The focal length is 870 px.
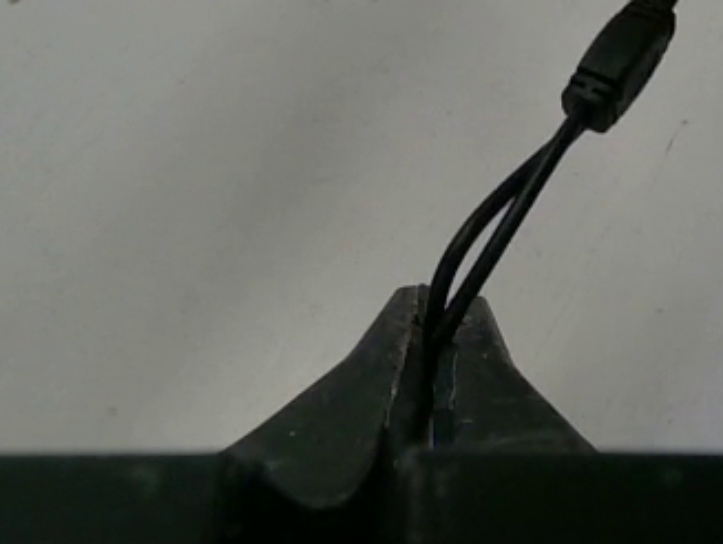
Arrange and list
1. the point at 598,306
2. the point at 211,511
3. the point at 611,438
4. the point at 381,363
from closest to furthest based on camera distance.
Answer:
the point at 211,511 < the point at 381,363 < the point at 611,438 < the point at 598,306

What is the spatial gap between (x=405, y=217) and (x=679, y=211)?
0.107 m

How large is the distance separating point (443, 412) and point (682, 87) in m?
0.305

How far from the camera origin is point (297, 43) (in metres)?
0.403

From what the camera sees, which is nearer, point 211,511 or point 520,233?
point 211,511

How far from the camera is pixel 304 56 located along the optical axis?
398mm

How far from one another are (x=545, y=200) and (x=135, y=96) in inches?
7.52

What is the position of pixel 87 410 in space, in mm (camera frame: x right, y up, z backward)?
(-94, -48, -321)

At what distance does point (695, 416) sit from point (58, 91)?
0.307 m

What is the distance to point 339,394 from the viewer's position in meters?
0.100

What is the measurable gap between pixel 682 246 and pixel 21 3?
1.120 ft

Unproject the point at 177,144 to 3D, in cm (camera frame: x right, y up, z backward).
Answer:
(-7.7, 5.5, -38.1)

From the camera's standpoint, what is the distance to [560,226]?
0.329 m

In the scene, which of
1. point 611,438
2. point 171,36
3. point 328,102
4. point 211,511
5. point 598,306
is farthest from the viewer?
point 171,36

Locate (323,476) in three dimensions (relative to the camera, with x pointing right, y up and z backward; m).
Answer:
(-0.003, -0.017, -0.075)

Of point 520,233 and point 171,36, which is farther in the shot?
point 171,36

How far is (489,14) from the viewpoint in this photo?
395 millimetres

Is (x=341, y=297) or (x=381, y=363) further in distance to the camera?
(x=341, y=297)

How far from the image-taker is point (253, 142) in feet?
1.231

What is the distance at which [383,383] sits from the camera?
103mm

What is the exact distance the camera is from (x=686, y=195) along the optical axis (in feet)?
1.069

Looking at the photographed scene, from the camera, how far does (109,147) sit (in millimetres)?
386

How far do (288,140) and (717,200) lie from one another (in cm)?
17.8
